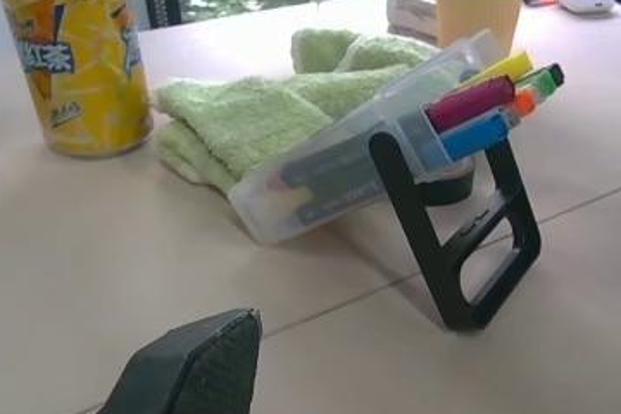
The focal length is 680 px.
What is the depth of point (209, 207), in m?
0.34
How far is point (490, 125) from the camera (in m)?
0.24
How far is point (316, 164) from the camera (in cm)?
28.6
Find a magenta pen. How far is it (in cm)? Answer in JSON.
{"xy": [454, 109], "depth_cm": 25.0}
